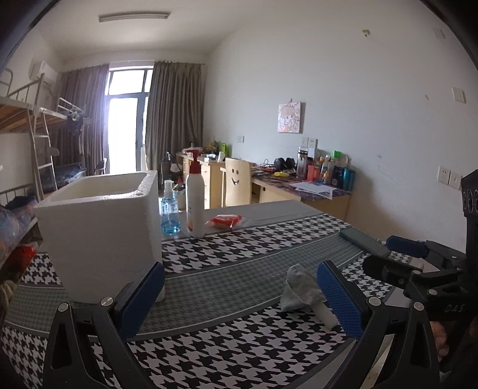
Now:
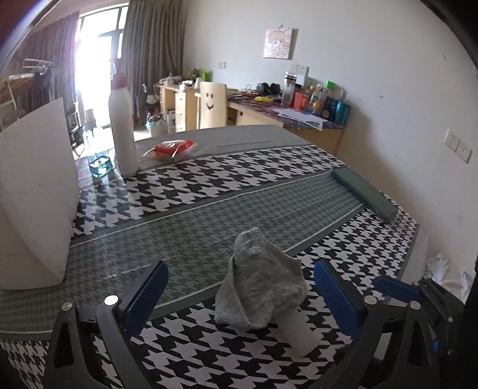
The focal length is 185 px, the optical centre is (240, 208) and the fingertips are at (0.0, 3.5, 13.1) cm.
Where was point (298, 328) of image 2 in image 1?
[326, 313]
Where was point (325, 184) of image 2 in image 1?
[335, 241]
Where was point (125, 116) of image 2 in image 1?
[200, 195]
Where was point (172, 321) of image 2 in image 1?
[255, 316]
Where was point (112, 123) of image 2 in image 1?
[191, 200]
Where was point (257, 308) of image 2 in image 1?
[304, 298]
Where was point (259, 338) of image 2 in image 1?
[305, 321]
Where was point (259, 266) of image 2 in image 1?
[302, 280]
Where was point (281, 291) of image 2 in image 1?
[315, 291]
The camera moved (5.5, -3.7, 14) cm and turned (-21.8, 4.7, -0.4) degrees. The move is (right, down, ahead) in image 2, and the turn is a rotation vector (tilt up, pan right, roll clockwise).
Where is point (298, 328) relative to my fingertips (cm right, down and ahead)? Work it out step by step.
Match in image 1: (326, 313)
Lens distortion: too large to triangulate
Depth: about 12.0 cm
Right of the camera: about 4.7 cm
Down from the camera: about 9.6 cm
Offset = (right, down, depth) - fingertips = (4.7, 9.6, 12.0) - (0.0, 3.5, 13.1) = (4.7, 6.1, -1.1) cm
Between the fingers? no
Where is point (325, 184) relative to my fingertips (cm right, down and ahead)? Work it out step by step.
Match in image 1: (335, 241)
Lens distortion: too large to triangulate
Depth: about 31.8 cm
Right of the camera: about 16.0 cm
Down from the camera: about -4.5 cm
Offset = (right, down, depth) - fingertips = (16.0, -4.5, 31.8) - (0.0, 3.5, 13.1) = (16.0, -8.0, 18.7) cm
Between the fingers? no
